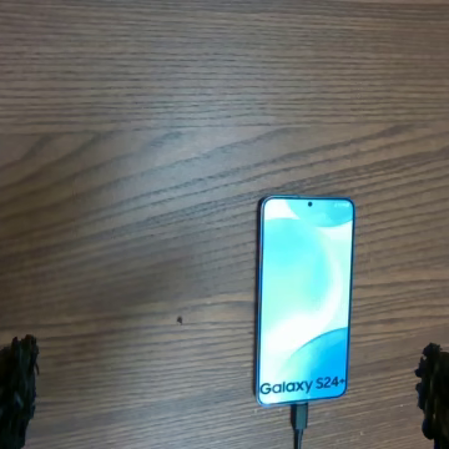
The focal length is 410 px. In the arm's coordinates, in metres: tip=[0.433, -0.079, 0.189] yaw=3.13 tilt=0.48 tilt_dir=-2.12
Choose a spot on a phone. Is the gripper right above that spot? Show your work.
Phone: pixel (307, 225)
Going straight down, the gripper lands at: (157, 259)
Gap right in the picture: about 0.109 m
Gap up in the picture: about 0.025 m
Picture right, in the arm's axes = (cos(yaw), sin(yaw)) = (cos(3.13), sin(3.13)) = (-1.000, 0.012)
Picture up, in the arm's axes = (-sin(yaw), cos(yaw)) = (-0.012, -1.000)
Move = gap right * picture right + gap up * picture up = 0.109 * (-1.000, 0.012) + 0.025 * (-0.012, -1.000) = (-0.109, -0.024) m
New position = tip + move = (0.433, -0.079) + (-0.109, -0.024) = (0.324, -0.103) m
Length of the move = sqrt((-0.109)^2 + (-0.024)^2) = 0.112 m
Lined up (within 0.02 m)? 0.112 >= 0.02, so no
